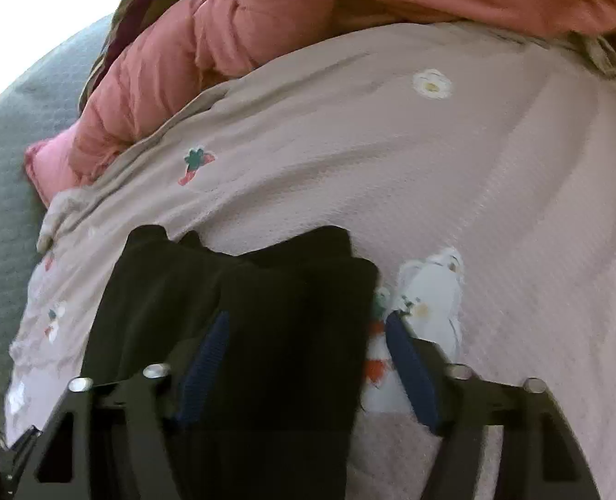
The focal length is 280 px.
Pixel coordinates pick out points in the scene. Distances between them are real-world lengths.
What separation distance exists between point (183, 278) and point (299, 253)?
0.079 metres

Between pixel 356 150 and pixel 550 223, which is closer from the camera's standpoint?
pixel 550 223

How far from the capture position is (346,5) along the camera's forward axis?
0.893ft

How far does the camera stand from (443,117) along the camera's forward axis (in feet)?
0.611

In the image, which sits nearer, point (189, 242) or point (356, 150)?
point (356, 150)

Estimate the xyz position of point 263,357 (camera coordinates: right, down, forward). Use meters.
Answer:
(-0.022, 0.055, 0.135)

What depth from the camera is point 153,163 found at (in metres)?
0.392

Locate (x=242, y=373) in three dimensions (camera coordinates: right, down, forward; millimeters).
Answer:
(-33, 62, 129)

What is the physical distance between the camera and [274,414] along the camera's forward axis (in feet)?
0.413

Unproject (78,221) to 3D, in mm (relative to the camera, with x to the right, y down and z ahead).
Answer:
(-540, -65, 498)

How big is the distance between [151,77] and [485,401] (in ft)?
1.671

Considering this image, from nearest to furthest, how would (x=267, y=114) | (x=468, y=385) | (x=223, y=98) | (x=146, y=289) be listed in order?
1. (x=468, y=385)
2. (x=146, y=289)
3. (x=267, y=114)
4. (x=223, y=98)

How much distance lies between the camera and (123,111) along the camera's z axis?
1.215 ft

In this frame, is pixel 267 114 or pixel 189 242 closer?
pixel 189 242

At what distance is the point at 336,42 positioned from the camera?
10.52 inches

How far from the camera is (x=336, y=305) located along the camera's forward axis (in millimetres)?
152

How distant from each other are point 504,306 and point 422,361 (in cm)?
7.0

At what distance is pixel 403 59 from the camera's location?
0.753 ft

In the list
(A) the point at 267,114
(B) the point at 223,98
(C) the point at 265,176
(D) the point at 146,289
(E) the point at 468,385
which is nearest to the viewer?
(E) the point at 468,385

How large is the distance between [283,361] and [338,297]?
0.151ft

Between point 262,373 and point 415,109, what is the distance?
0.737 feet

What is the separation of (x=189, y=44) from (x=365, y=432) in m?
0.477

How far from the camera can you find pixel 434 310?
0.133m
